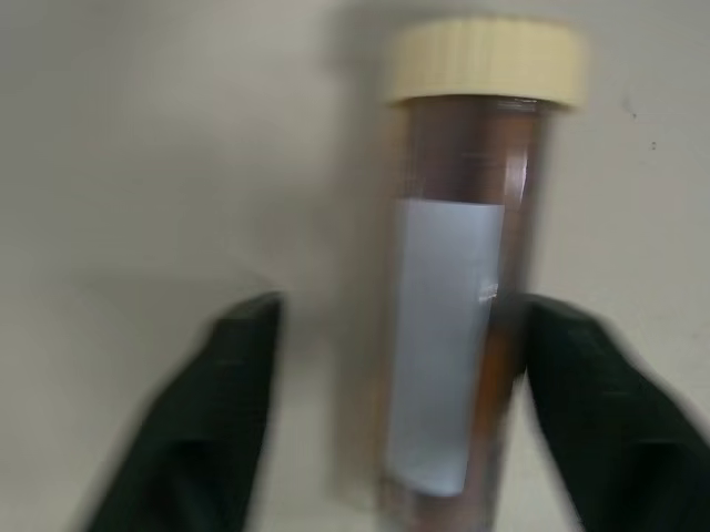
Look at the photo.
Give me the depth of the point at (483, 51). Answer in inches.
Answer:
approximately 2.8 inches
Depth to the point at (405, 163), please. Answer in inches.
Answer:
approximately 3.1 inches
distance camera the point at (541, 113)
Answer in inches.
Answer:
approximately 3.0 inches
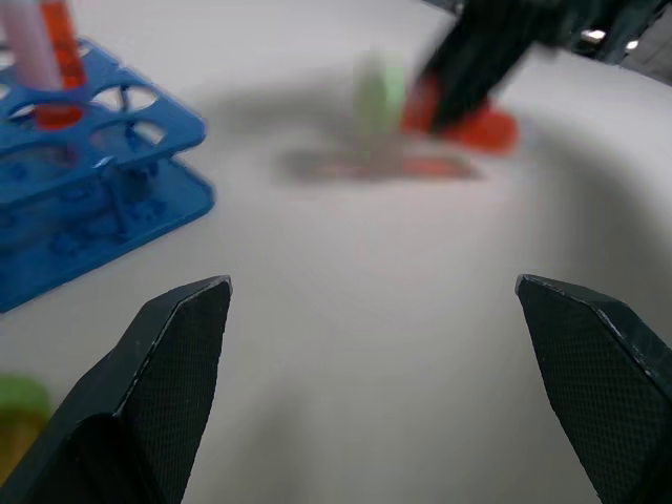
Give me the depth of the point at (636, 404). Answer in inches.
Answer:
approximately 2.4 inches
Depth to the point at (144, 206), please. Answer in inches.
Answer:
approximately 7.8 inches
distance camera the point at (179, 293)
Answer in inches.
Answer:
approximately 3.2 inches
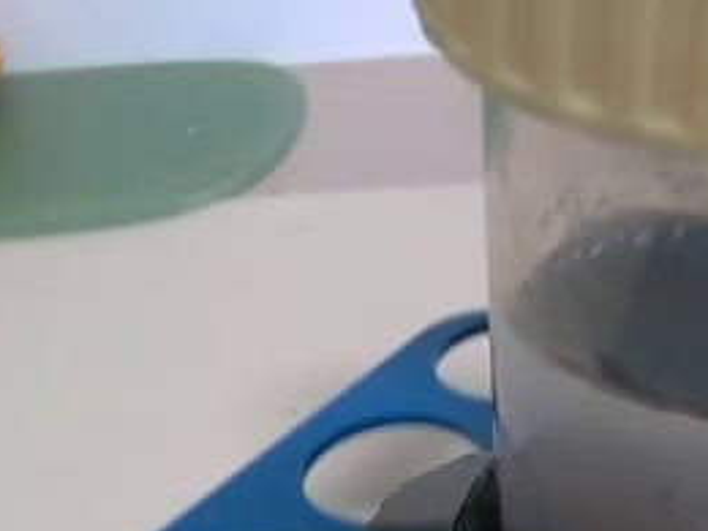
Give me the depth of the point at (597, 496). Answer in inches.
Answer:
approximately 2.5 inches
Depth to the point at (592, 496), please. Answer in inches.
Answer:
approximately 2.5 inches
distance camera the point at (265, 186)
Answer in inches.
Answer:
approximately 16.4 inches
